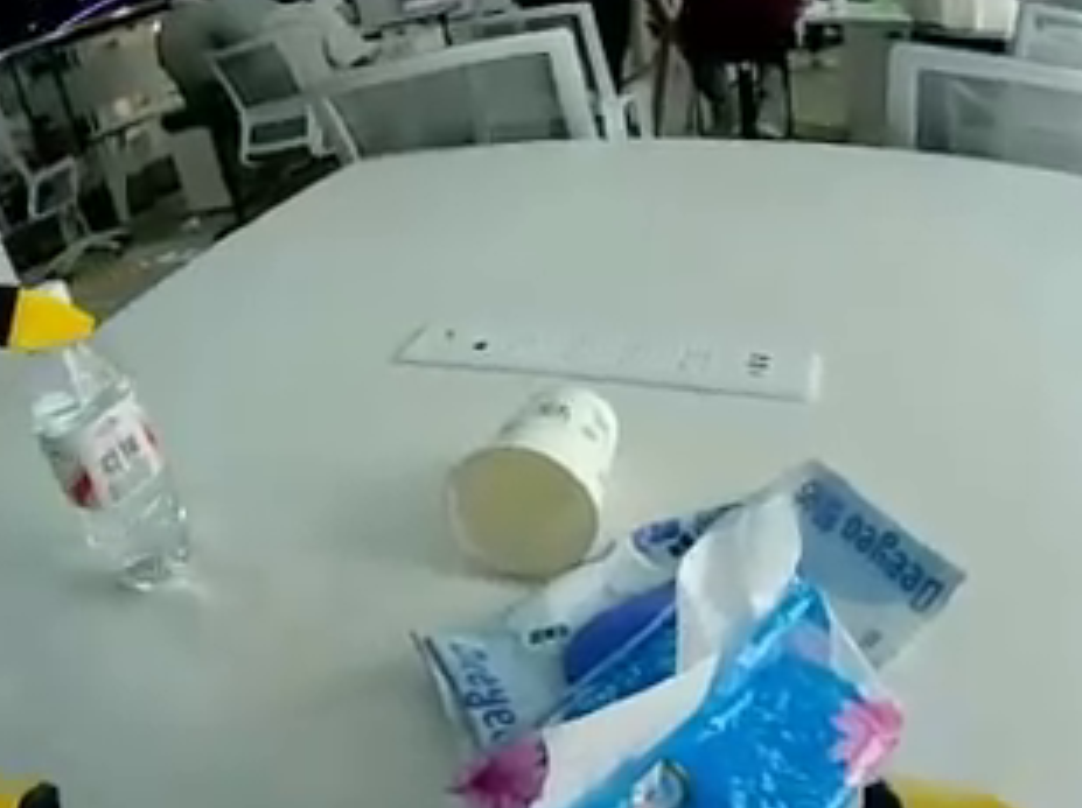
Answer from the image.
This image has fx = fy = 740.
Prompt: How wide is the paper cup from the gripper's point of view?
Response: 2.6 in.

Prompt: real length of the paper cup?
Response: 3.7 in.

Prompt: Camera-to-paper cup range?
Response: 13.2 in.

